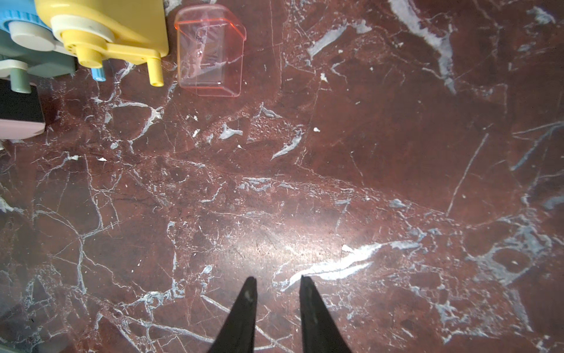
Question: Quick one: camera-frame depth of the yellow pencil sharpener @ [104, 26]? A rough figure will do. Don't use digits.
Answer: one hundred forty-nine millimetres

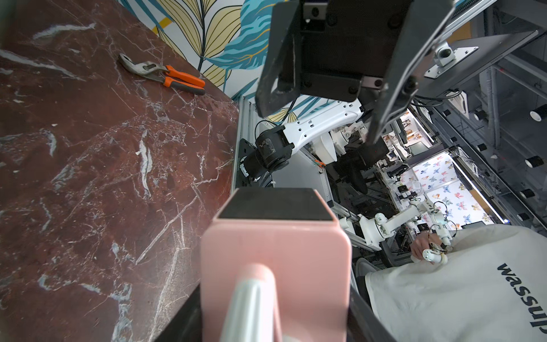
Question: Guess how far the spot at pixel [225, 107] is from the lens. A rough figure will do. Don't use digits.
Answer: six hundred seven millimetres

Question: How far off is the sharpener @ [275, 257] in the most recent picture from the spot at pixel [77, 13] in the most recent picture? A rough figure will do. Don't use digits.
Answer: five hundred sixty-eight millimetres

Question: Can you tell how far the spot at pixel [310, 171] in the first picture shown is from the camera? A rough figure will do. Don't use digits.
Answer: one hundred seventy-eight millimetres

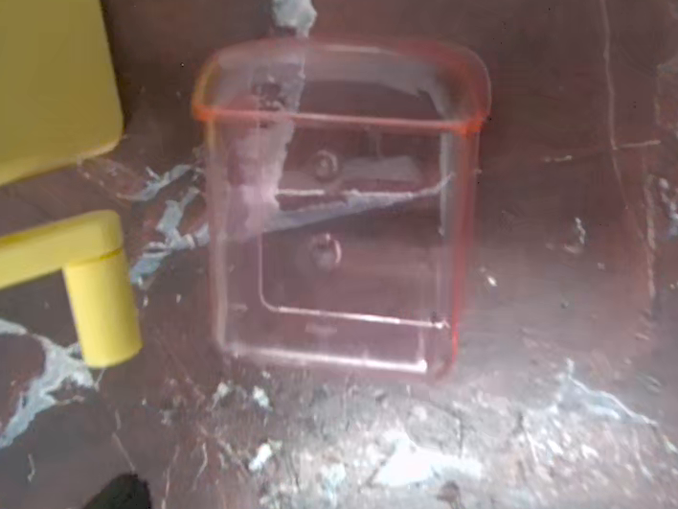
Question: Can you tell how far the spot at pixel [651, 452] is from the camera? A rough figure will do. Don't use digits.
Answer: one hundred forty-five millimetres

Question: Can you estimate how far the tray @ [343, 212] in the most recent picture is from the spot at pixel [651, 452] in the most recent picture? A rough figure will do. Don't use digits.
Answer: eighty-five millimetres

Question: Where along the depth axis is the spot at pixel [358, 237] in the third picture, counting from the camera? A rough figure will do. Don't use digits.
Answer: one hundred fifty millimetres

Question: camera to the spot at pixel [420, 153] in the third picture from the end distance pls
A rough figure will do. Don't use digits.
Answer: one hundred fifty-three millimetres

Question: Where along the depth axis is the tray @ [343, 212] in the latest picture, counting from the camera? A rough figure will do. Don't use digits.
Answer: one hundred fifty millimetres

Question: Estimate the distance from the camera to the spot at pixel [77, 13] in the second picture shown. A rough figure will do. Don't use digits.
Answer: three hundred sixty-four millimetres

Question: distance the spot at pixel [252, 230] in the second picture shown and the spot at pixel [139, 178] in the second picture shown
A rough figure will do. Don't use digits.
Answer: three hundred thirty-one millimetres

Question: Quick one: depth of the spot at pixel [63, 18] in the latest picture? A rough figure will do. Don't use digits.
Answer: one hundred thirty-seven millimetres

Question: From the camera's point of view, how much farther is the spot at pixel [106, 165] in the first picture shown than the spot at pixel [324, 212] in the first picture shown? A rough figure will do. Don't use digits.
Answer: seventy-one millimetres

